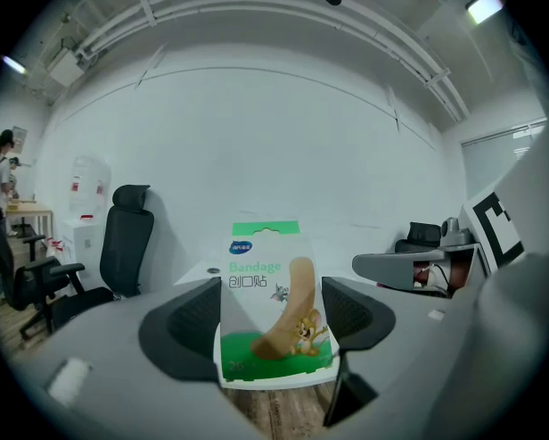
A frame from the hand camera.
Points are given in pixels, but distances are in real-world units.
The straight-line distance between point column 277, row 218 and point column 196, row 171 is 0.549 m.
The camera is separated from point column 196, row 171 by 0.690 m.
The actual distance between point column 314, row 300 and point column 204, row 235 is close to 0.770 m.
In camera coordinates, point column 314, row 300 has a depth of 0.081 m.
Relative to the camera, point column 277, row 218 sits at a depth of 0.766 m.
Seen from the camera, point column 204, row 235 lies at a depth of 0.720 m.
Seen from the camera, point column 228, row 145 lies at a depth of 0.704 m.
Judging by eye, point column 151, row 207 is 0.662 m from the camera.
